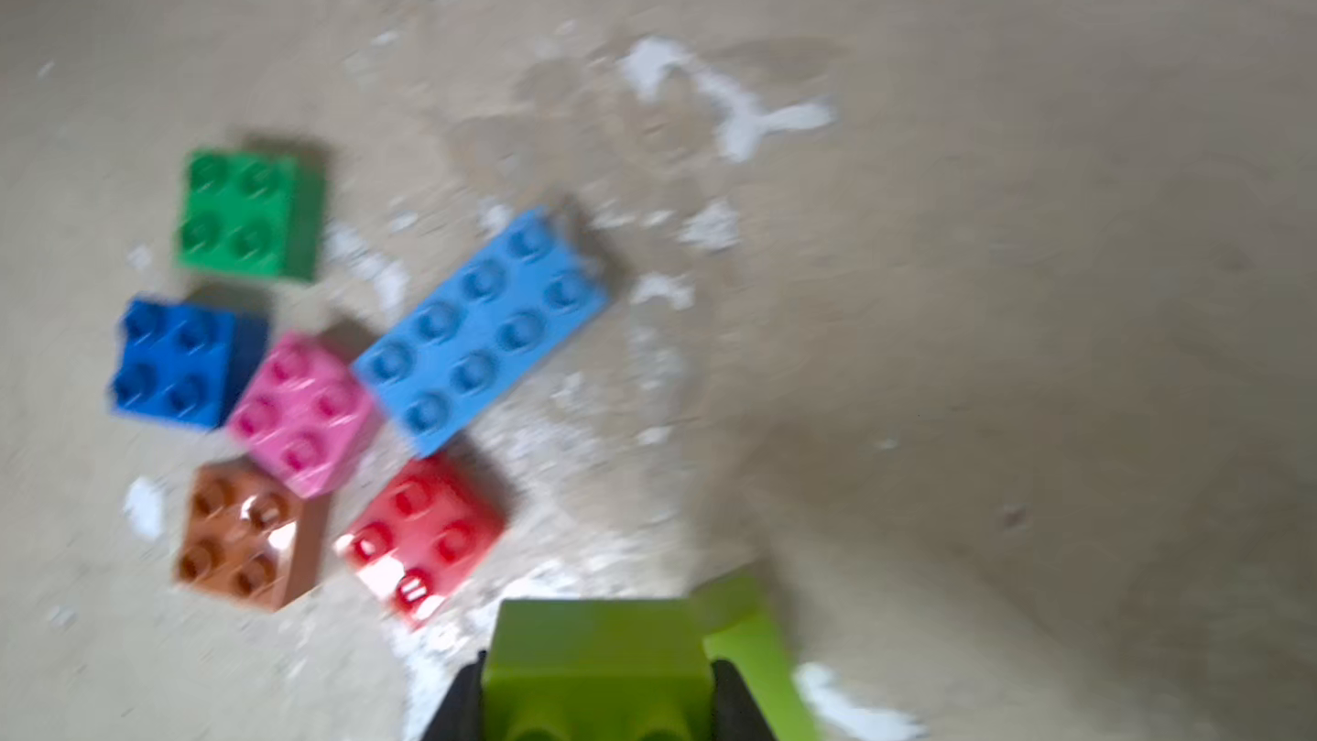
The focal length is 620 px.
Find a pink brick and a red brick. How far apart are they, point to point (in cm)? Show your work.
Pink brick: at (302, 413), depth ≈ 16.8 cm
Red brick: at (423, 538), depth ≈ 16.4 cm
Offset across the image ≈ 4.6 cm
Depth offset = 16.8 - 16.4 = 0.4 cm
Straight-line distance = √(offset across the image² + depth offset²) = √(4.6² + 0.4²) = 4.6 cm
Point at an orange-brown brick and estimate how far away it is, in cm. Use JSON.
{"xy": [246, 538], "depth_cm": 16.9}
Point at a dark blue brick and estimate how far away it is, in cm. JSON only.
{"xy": [182, 367], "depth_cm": 17.2}
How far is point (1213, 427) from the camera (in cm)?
16.6
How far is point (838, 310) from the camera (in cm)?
17.5
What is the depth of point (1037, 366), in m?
0.170
